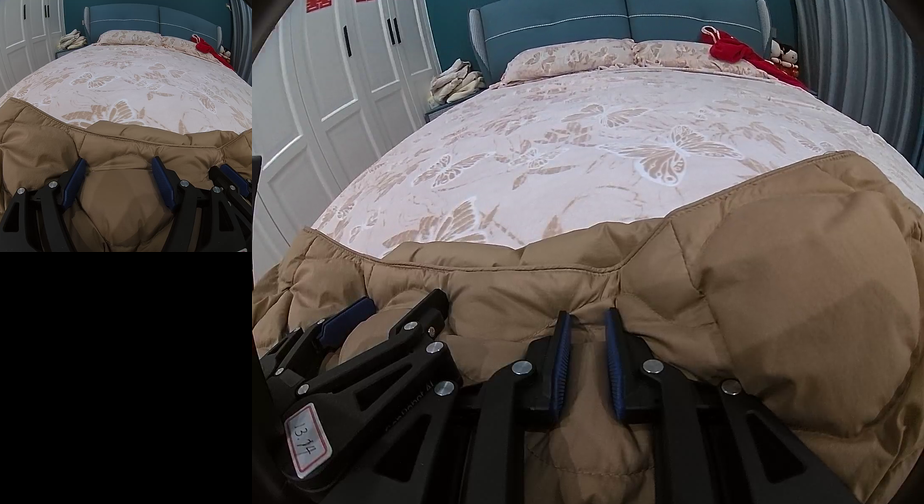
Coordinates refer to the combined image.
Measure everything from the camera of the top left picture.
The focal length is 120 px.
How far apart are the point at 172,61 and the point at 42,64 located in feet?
4.814

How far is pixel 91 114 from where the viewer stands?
0.647 ft

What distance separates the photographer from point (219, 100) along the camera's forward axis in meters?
0.258

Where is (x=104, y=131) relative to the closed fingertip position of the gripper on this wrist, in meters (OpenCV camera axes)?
(-0.016, -0.034, 0.004)

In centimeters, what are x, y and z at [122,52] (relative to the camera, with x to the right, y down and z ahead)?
(-1.4, -44.4, 63.3)

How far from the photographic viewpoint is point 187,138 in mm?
134

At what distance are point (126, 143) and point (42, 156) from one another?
8.3cm

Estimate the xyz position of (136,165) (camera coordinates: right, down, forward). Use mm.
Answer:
(11, 38, 112)

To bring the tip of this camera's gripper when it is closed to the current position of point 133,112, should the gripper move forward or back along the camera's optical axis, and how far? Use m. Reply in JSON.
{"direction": "forward", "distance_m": 0.074}

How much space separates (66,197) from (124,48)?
0.932m

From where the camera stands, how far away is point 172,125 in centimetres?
18.3

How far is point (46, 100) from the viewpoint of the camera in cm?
23.6

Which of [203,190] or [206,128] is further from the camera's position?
[206,128]

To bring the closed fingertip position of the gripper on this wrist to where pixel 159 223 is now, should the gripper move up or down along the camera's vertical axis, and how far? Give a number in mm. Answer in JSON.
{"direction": "down", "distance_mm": 34}

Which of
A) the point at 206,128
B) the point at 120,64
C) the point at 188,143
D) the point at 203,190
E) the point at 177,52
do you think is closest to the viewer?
the point at 203,190

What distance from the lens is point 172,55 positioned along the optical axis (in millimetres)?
668

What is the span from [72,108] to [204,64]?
0.982 m

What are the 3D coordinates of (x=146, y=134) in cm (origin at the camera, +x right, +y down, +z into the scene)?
(2.3, 0.9, 13.1)

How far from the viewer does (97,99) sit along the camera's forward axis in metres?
0.231

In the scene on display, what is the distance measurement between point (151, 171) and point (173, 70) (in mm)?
430

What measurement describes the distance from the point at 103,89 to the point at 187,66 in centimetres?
47.3

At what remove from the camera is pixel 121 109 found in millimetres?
210

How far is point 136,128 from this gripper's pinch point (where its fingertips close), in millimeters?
42

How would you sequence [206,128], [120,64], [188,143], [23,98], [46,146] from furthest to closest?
[120,64]
[23,98]
[206,128]
[188,143]
[46,146]

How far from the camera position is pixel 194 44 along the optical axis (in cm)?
94.6

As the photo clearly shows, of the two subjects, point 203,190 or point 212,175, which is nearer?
point 203,190

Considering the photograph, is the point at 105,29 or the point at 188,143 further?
the point at 105,29
